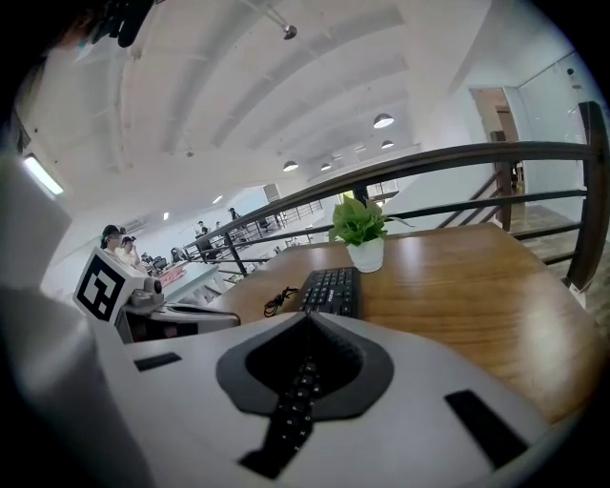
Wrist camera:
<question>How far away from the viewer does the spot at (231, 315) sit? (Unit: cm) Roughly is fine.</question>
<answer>Close to 15cm.</answer>
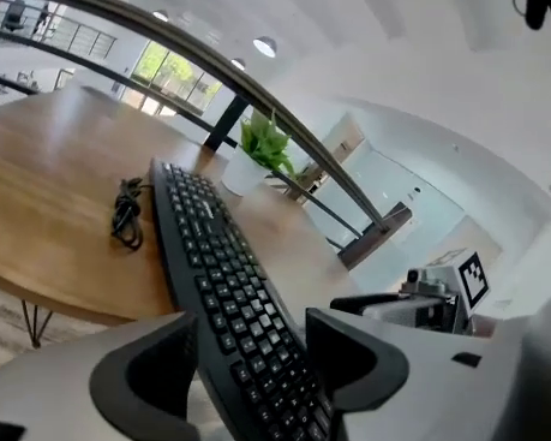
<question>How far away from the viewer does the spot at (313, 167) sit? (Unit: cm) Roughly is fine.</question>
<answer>Close to 273cm.</answer>
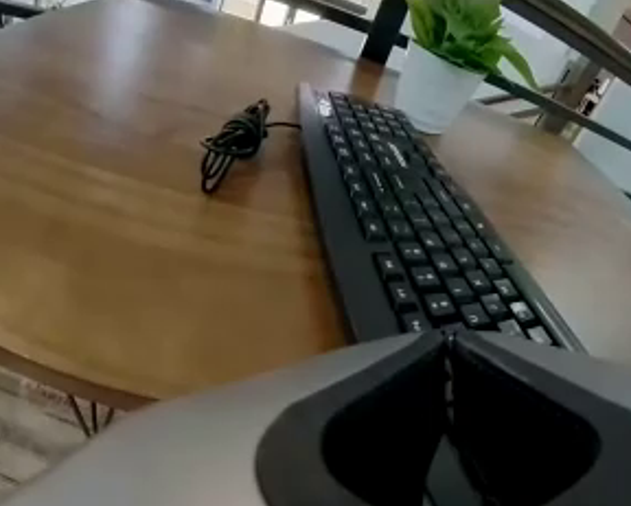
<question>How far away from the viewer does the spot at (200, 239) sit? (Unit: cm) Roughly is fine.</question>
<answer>Close to 20cm.</answer>
